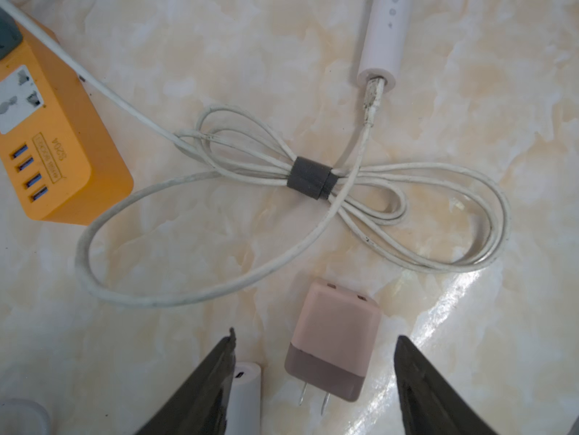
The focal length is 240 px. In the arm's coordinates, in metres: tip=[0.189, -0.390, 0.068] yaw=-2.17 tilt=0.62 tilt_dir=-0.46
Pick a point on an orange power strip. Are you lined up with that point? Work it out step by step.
Orange power strip: at (63, 164)
Going straight down, the gripper lands at: (322, 325)
Gap right in the picture: about -0.158 m
Gap up in the picture: about 0.086 m
Picture right, in the arm's axes = (cos(yaw), sin(yaw)) = (cos(-2.17), sin(-2.17)) = (-0.564, -0.826)
Picture up, in the arm's axes = (-sin(yaw), cos(yaw)) = (0.826, -0.564)
Move = gap right * picture right + gap up * picture up = -0.158 * (-0.564, -0.826) + 0.086 * (0.826, -0.564) = (0.160, 0.082) m
Goal = tip + move = (0.189, -0.390) + (0.160, 0.082) = (0.349, -0.308) m
Distance to move = sqrt(0.160^2 + 0.082^2) = 0.180 m
Lined up (within 0.02 m)? 0.180 >= 0.02, so no
